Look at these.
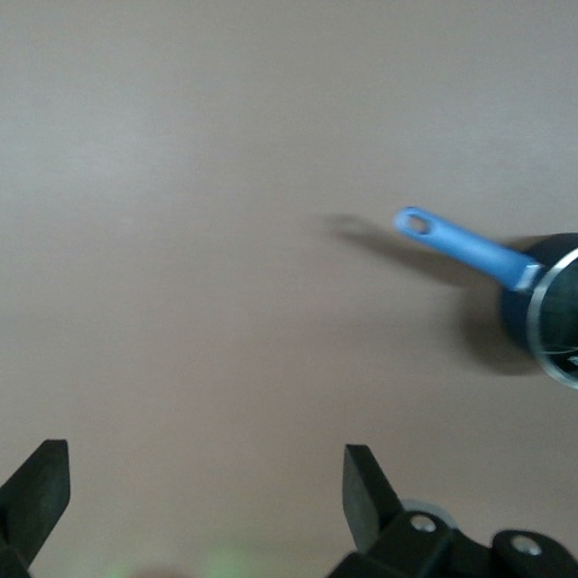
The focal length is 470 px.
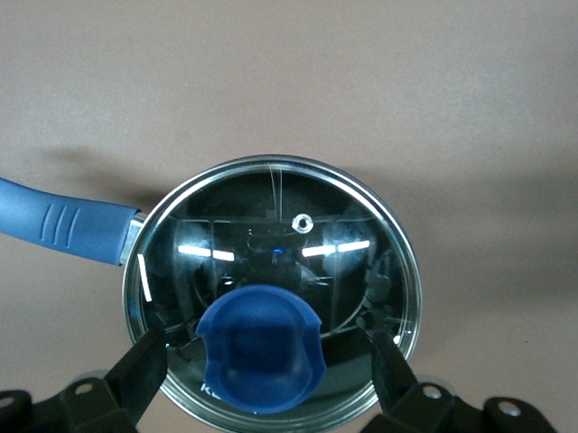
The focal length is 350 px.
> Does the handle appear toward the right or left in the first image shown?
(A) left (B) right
B
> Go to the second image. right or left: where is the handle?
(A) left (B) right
A
